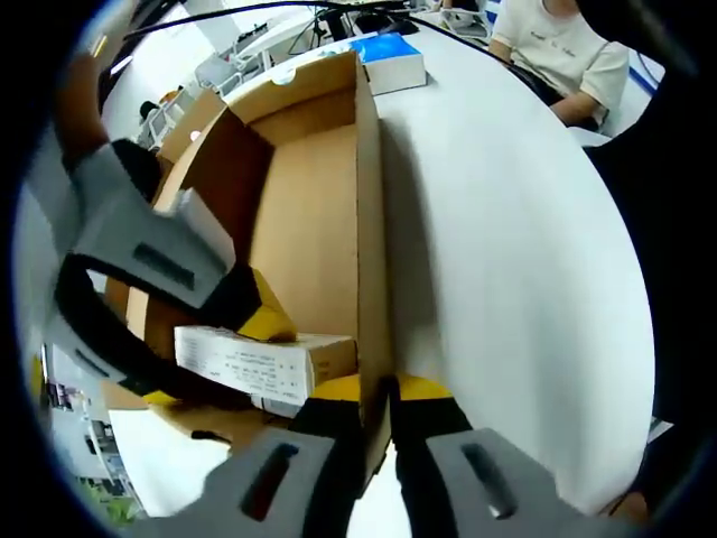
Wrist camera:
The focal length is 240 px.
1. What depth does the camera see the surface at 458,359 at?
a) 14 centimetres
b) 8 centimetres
a)
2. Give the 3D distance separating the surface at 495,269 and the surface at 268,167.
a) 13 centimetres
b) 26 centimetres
b)
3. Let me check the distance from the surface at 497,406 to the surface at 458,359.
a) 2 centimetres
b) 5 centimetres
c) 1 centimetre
b)
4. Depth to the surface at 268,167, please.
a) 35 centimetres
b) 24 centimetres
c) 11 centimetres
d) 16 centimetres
b)
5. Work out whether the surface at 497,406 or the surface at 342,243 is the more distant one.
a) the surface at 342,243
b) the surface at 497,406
a)
